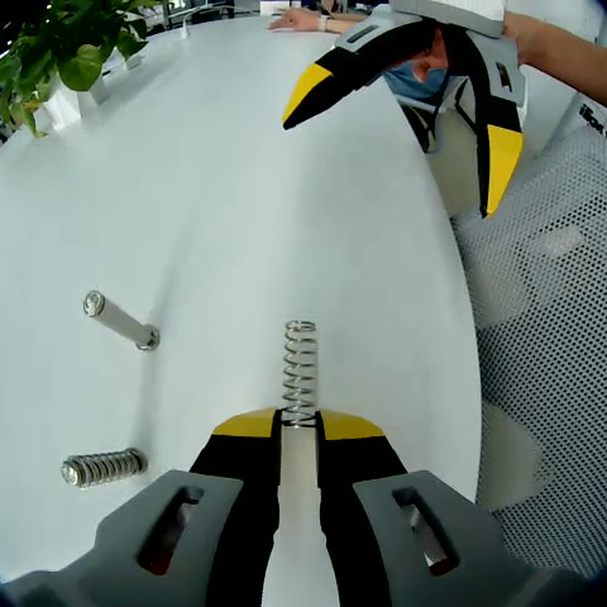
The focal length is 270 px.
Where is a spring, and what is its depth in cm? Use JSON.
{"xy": [300, 364], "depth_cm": 12.4}
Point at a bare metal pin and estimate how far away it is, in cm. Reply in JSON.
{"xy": [119, 320], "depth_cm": 10.7}
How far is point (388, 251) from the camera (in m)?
0.17
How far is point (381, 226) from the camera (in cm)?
18.1
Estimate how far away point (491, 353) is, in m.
0.16
